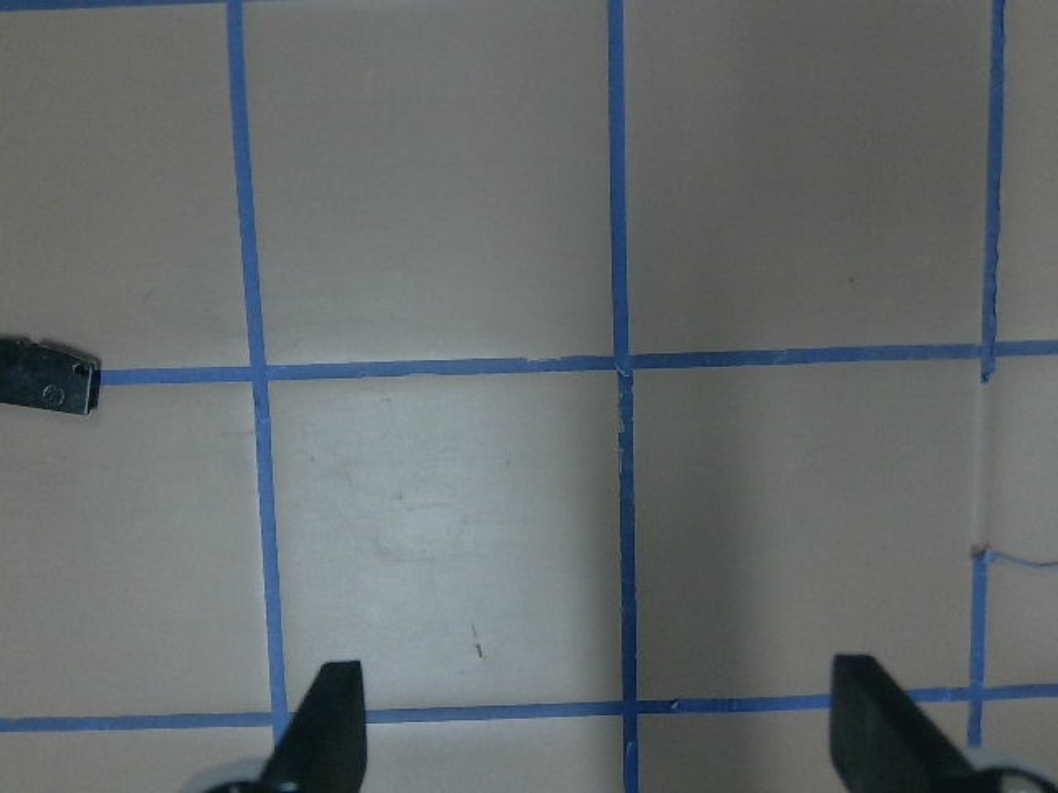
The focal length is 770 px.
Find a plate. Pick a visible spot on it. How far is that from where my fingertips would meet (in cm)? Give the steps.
Where the fingertips would meet: pixel (592, 674), depth ≈ 16.0 cm
Plate: pixel (42, 377), depth ≈ 49.4 cm
Forward = object depth - fingertip depth = 49.4 - 16.0 = 33.4 cm
Right of the fingertips ≈ -33.0 cm
Down from the fingertips ≈ -7.2 cm
Straight-line distance = √(forward² + right² + down²) = √(33.4² + (-33.0)² + (-7.2)²) = 47.5 cm
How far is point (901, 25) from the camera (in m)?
0.489
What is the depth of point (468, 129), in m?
0.493
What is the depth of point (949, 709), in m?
0.535
